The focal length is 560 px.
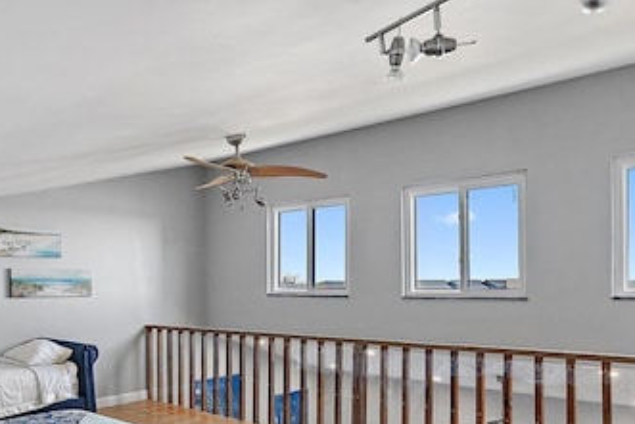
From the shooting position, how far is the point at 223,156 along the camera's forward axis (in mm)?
5861

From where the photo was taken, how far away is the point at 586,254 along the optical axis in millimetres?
4397

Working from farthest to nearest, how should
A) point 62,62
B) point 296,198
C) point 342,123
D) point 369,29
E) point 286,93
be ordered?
point 296,198 → point 342,123 → point 286,93 → point 369,29 → point 62,62

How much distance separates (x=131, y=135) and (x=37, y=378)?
2.49m

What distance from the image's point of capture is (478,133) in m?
5.05

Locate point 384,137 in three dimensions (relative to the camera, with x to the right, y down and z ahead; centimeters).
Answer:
(63, -69, 563)

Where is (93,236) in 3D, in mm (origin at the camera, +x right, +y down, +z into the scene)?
(-2421, 276, 5784)

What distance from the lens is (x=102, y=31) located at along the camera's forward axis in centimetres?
169

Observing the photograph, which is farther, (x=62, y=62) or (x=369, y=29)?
(x=369, y=29)

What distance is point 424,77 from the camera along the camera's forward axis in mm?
3535

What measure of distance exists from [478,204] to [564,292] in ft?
3.48

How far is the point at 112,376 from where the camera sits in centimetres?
573

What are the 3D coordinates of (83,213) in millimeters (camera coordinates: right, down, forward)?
(-2486, 30, 5717)

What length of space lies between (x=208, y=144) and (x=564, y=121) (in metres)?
2.80

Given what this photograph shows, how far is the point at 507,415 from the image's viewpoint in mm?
3447

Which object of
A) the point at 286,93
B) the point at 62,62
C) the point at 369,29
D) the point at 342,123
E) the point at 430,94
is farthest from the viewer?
the point at 342,123

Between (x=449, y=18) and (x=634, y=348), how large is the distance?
2.95 m

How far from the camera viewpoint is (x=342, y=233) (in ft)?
19.5

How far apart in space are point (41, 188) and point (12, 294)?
3.50 feet

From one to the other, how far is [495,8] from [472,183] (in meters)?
2.72

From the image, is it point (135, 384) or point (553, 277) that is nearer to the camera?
point (553, 277)

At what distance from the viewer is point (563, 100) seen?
4646mm

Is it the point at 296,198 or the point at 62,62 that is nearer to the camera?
the point at 62,62
